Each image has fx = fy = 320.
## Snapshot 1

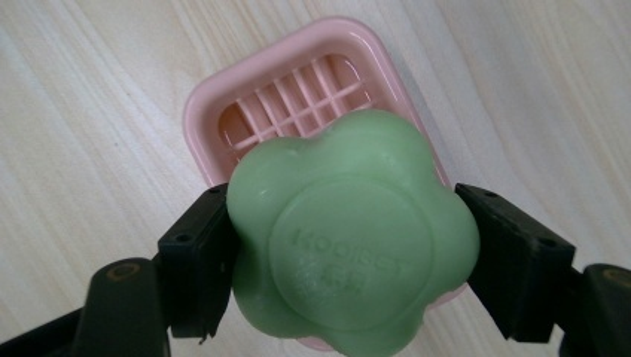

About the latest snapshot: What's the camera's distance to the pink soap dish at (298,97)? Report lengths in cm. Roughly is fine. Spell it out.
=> Fourteen centimetres.
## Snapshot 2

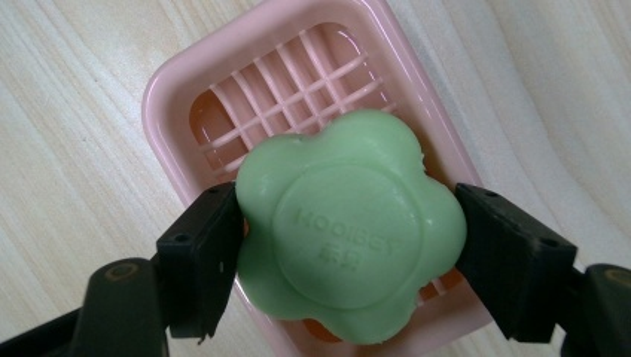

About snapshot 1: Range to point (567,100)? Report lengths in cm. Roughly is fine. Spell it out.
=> Fifteen centimetres.
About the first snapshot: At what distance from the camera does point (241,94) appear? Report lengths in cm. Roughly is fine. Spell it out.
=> Thirteen centimetres.
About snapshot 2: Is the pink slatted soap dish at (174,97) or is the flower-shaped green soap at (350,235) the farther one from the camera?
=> The pink slatted soap dish.
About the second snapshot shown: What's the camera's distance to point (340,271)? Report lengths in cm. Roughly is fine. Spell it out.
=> Seven centimetres.
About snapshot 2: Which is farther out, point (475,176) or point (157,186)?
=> Point (157,186).
